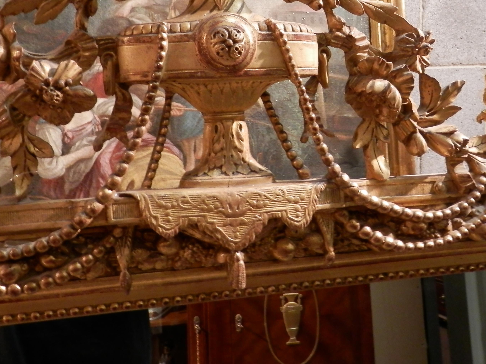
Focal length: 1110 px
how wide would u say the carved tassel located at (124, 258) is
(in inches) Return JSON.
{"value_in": 0.7}
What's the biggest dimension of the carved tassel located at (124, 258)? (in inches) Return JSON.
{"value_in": 3.8}
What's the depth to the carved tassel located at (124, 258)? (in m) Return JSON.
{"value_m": 1.716}
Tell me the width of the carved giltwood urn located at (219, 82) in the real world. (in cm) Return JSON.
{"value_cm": 29.5}
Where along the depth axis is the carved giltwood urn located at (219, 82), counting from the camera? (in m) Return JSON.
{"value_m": 1.762}
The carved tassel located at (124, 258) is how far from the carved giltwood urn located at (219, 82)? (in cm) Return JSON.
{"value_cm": 31.3}
